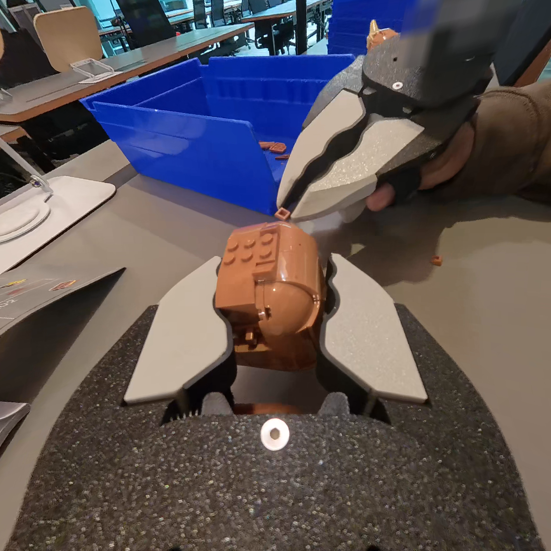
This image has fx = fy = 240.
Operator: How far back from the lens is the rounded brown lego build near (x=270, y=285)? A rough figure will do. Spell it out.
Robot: Three inches.
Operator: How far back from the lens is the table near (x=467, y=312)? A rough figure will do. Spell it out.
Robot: Seven inches.
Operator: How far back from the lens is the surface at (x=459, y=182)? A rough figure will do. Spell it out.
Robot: Eight inches.
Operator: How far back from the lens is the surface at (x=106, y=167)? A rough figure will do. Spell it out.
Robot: Sixteen inches.
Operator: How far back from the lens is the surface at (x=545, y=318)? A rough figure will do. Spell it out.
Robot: Six inches.
